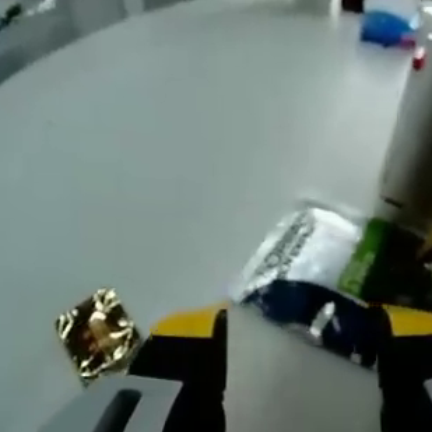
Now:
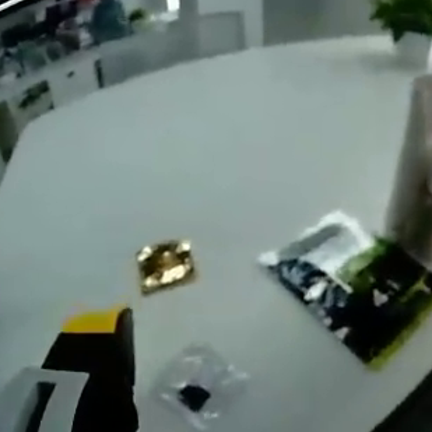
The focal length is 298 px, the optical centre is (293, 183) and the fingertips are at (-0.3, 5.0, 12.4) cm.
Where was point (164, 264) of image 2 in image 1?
[95, 337]
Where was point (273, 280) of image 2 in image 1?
[256, 316]
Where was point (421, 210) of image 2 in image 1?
[431, 177]
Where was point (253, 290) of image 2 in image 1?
[237, 339]
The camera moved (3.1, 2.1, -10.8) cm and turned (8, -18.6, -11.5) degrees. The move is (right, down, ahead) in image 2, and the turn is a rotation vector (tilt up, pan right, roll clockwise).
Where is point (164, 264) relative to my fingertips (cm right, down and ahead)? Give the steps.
In image 1: (95, 337)
Lens distortion: too large to triangulate
Depth ≈ 29.0 cm
Right of the camera ≈ -13.8 cm
Down from the camera ≈ 8.7 cm
From the fingertips = (right, down, depth) - fingertips = (-13.8, 8.7, 29.0) - (-0.3, 5.0, 12.4) = (-13.5, 3.7, 16.6) cm
Between the fingers? no
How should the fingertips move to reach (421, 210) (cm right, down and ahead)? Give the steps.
In image 1: (431, 177)
Lens distortion: large, but it mostly cancels out here
Corrected for the turn = (431, 177) rotated by (-8, 18.6, 11.5) degrees = (571, 269)
Shift in x = 571 - 421 = 150 px
Pixels from centre = 571 - 293 = 278 px
Depth = (focal length · move right - pixels from centre · move ahead) / shift = (298 · 3.1 - 278 · (-10.8)) / 150 = (923.8 - (-3002.4)) / 150 = 3926.2 / 150 = 26.2 cm
Right of the camera ≈ 12.1 cm
Down from the camera ≈ 2.5 cm
From the fingertips = (right, down, depth) - fingertips = (12.1, 2.5, 26.2) - (-0.3, 5.0, 12.4) = (12.4, -2.5, 13.8) cm
Between the fingers? no
